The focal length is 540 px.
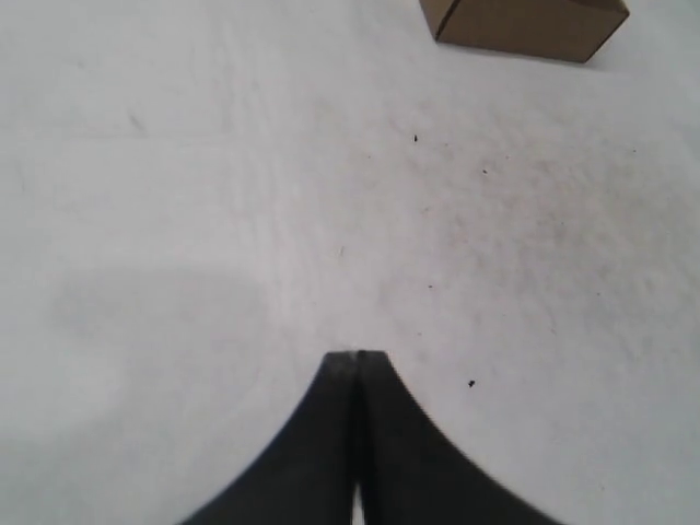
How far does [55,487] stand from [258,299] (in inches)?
4.05

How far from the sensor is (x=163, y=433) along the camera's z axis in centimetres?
20.9

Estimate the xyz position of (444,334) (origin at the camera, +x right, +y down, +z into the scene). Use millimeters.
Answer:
(48, 48, 275)

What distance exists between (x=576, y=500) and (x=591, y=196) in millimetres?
198

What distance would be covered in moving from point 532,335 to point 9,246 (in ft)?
0.830

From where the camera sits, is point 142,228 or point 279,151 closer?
point 142,228

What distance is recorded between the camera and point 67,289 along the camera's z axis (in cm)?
22.1

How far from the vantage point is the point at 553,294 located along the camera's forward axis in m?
0.315

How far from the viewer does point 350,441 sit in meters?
0.088

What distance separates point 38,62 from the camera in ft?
0.883

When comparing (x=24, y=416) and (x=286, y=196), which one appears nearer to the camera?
(x=24, y=416)

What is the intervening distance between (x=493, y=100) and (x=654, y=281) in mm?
161

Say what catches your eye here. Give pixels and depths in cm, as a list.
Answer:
- white-covered bench (220, 219): 26.2 cm

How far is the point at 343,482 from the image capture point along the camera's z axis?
70 mm

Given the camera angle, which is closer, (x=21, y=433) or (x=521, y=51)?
(x=21, y=433)

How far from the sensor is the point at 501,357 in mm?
281

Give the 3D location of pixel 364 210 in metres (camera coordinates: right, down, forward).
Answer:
(0.008, -0.016, 0.296)

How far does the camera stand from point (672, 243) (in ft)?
1.233
